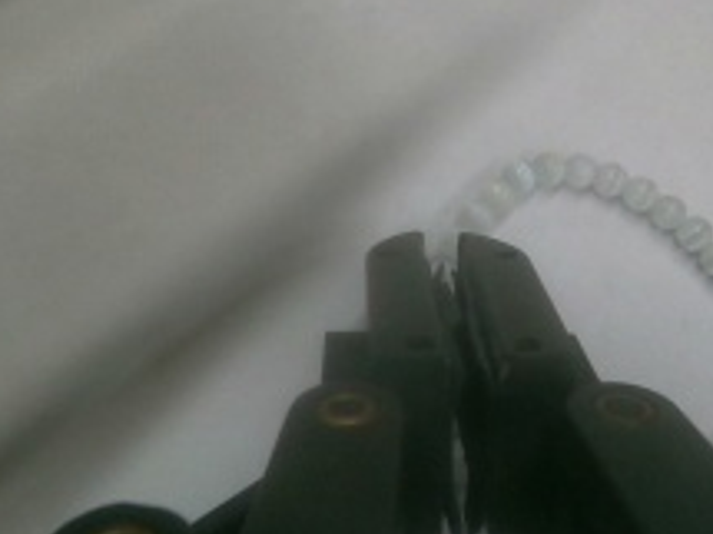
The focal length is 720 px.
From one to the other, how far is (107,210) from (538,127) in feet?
0.244

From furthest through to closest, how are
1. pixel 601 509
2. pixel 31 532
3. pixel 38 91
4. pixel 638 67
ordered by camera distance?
pixel 638 67 → pixel 38 91 → pixel 31 532 → pixel 601 509

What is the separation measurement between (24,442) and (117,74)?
0.058 meters

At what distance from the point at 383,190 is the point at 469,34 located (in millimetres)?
38

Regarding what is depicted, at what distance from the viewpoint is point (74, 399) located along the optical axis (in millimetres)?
97

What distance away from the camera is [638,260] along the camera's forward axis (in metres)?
0.121

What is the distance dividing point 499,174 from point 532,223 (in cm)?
1.0

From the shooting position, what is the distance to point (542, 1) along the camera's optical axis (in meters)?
0.139

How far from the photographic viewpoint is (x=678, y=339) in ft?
0.384

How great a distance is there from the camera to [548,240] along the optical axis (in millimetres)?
119

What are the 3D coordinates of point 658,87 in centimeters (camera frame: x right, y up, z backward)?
(5.8, 3.5, -13.6)

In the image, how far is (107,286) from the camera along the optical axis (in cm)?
10.3

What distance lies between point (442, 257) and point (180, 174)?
42 millimetres

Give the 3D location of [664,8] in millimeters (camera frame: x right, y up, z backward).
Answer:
(63, 53, -145)

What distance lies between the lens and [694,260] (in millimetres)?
123

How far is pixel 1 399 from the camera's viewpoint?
0.095 meters

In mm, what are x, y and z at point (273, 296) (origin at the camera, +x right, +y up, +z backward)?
(-12, -4, -107)

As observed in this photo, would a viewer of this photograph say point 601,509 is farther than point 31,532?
No

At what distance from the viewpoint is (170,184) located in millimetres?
111

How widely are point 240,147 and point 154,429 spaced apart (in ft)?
0.149

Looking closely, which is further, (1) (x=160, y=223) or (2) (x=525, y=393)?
(1) (x=160, y=223)

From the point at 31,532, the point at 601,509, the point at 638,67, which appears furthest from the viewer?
the point at 638,67

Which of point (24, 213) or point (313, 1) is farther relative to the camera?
point (313, 1)
